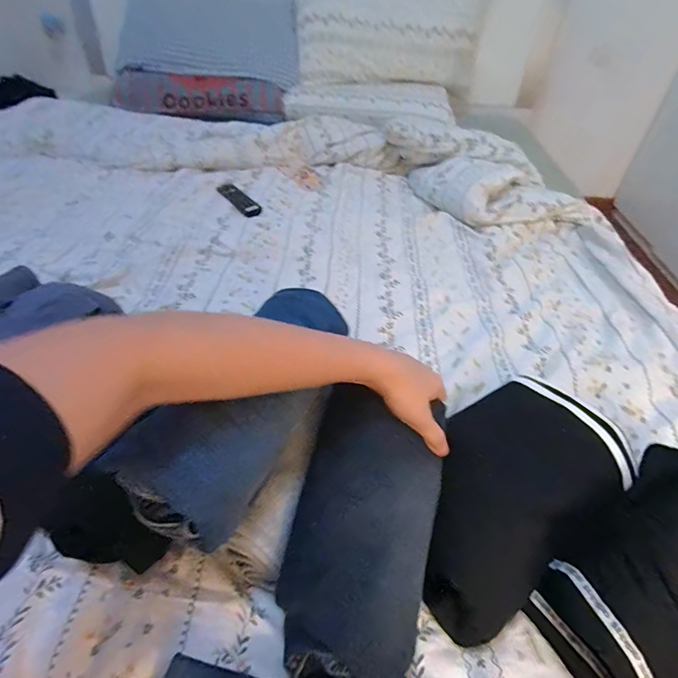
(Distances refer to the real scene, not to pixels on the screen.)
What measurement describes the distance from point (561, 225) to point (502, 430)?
2.077 feet

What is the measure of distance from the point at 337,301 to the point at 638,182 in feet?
7.343

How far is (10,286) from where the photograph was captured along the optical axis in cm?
58.4

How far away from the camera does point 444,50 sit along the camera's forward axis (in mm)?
1459

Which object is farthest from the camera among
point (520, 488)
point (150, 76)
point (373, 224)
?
point (150, 76)

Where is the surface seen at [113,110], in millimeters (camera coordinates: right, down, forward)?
(-687, -698, 1241)

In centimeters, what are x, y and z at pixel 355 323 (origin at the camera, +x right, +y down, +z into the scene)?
(2.8, -2.6, 67.1)

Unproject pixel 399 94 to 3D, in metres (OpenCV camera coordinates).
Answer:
(0.226, -0.906, 1.507)

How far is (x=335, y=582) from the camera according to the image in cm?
30.8

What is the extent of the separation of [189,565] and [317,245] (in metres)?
0.614

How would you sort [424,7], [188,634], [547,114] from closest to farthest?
[188,634], [424,7], [547,114]

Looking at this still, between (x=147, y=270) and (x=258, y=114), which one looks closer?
(x=147, y=270)

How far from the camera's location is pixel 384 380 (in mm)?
368

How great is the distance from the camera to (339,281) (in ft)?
2.475

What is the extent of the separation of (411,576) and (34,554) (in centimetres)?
34.9

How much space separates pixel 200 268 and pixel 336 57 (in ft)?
3.974

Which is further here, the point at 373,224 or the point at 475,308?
the point at 373,224

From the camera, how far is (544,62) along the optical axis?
164.6cm

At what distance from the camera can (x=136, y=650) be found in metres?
0.326

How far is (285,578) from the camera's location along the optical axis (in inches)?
12.78

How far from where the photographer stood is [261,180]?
106.4 centimetres

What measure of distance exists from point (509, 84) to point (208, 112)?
118.5 cm

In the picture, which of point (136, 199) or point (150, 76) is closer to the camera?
point (136, 199)
